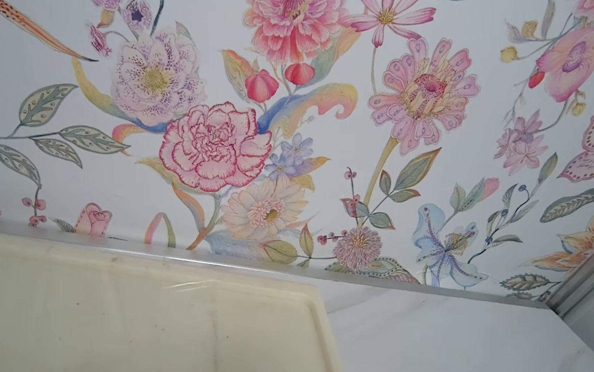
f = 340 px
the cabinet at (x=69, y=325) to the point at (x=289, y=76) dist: 0.402 m
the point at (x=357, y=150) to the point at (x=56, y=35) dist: 0.423 m
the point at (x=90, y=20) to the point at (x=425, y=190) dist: 0.539 m
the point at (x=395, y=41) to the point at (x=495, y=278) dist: 0.517 m
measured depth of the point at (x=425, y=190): 0.614 m
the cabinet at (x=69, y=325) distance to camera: 0.124 m
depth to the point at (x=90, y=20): 0.378 m
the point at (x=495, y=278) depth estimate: 0.755 m
